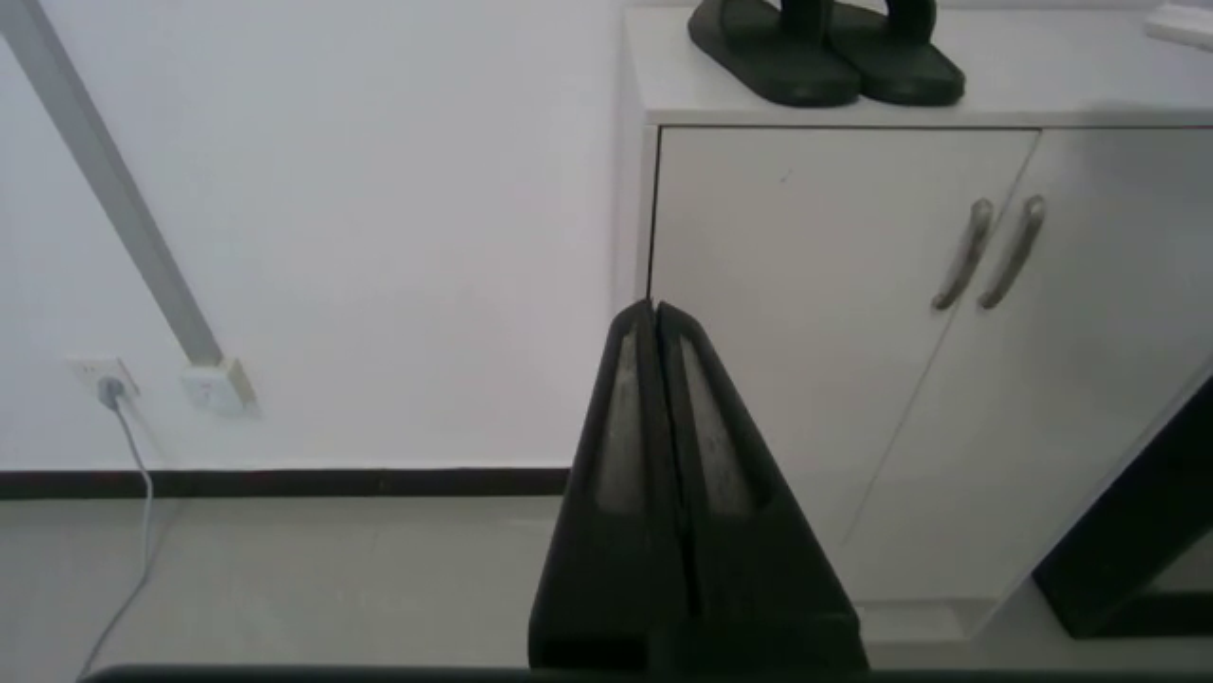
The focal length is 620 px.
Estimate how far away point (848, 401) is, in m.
0.484
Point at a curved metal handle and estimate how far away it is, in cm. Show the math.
Location: (971, 253)
Opposite edges: (943, 310), (988, 202)
Apparent span = √((988 − 943)² + (310 − 202)²) = 117 px
Real span ≈ 7.8 cm
Distance = focal length × real span / apparent span = 620 × 7.8 / 117 = 41.3 cm
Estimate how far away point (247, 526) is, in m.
0.883
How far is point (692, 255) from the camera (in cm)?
38.4
